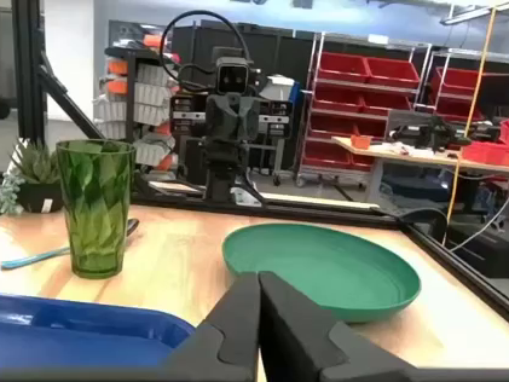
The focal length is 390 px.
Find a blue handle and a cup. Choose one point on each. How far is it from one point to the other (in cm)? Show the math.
Blue handle: at (15, 264), depth ≈ 48.0 cm
Cup: at (96, 161), depth ≈ 42.3 cm
Gap across the image ≈ 16.7 cm
Depth gap = 48.0 - 42.3 = 5.7 cm
Total distance = √(gap across the image² + depth gap²) = √(16.7² + 5.7²) = 17.6 cm
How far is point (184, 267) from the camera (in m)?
0.521
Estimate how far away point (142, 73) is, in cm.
267.5
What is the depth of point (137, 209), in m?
0.729
